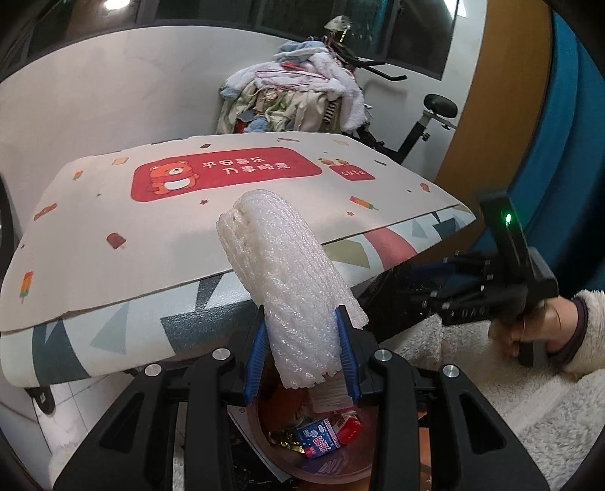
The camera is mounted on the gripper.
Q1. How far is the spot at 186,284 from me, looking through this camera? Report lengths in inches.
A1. 8.3in

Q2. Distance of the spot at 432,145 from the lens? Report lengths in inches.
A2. 47.7in

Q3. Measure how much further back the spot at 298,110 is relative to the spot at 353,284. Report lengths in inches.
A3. 23.3in

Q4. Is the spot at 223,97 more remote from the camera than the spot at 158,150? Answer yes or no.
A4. yes

